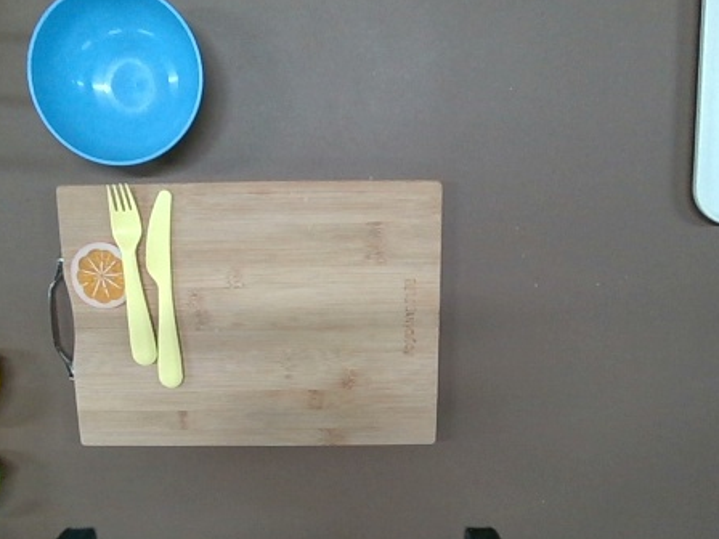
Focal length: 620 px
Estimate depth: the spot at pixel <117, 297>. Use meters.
0.527 m
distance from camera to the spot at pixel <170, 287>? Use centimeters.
53.0 cm
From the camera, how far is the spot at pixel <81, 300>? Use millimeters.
528 mm
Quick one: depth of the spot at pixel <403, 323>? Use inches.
21.5 in
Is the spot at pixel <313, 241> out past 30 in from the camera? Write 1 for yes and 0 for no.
0
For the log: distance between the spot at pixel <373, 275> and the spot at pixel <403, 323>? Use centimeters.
5.1 cm
